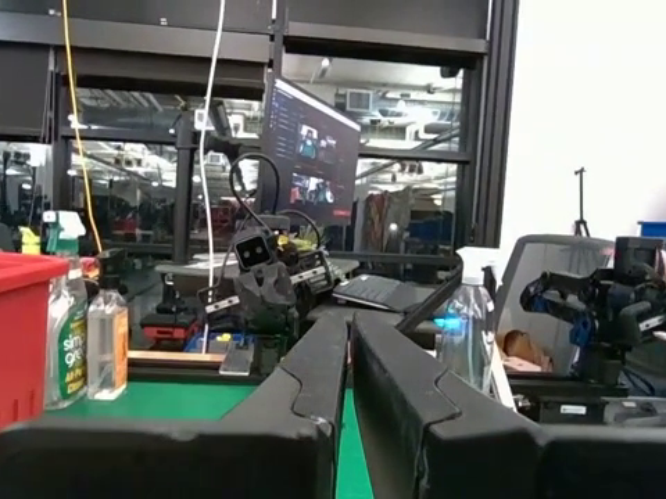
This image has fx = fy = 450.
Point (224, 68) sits 136in from the camera.
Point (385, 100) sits 146in from the camera.
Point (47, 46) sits 122in from the camera.
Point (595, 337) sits 35in from the camera.
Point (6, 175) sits 125in from the camera.
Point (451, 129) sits 151in from the camera.
